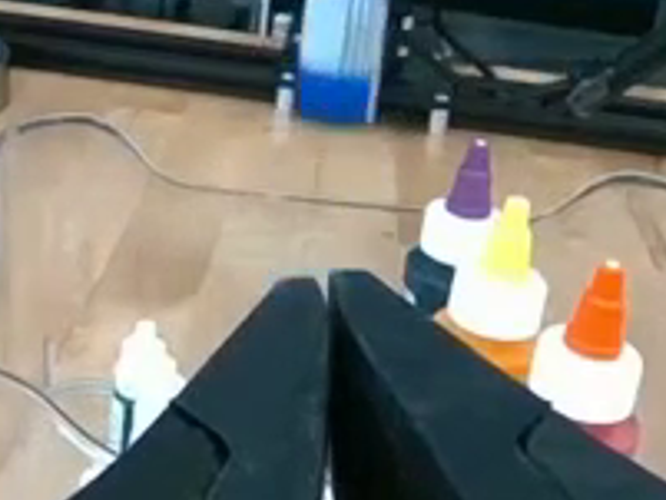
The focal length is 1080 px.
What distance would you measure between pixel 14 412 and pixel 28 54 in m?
0.444

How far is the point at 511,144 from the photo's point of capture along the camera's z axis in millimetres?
749

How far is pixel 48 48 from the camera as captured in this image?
765 millimetres

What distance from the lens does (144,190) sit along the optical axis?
1.919ft

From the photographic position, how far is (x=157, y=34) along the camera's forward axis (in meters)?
0.792

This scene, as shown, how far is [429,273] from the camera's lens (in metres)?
0.335

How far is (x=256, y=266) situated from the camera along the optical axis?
525 millimetres

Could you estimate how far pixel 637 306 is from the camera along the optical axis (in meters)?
0.551

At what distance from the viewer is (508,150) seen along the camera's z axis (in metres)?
0.733

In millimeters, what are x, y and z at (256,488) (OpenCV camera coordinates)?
(-5, 14, 64)

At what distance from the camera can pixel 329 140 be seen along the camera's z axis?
2.308 feet

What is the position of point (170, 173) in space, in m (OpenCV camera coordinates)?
(-0.094, -0.044, 0.610)

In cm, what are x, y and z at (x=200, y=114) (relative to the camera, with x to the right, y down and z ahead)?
(-9.1, -9.2, 71.7)
